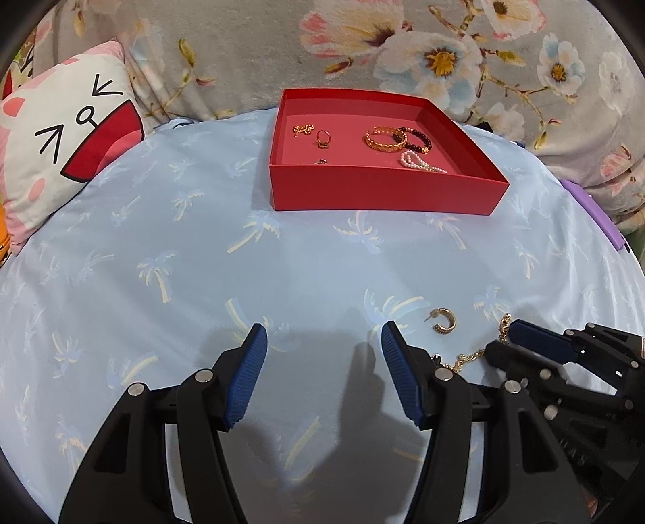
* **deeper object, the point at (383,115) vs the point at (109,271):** The point at (383,115)
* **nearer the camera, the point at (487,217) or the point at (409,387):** The point at (409,387)
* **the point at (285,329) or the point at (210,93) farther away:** The point at (210,93)
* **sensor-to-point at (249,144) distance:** 30.7 centimeters
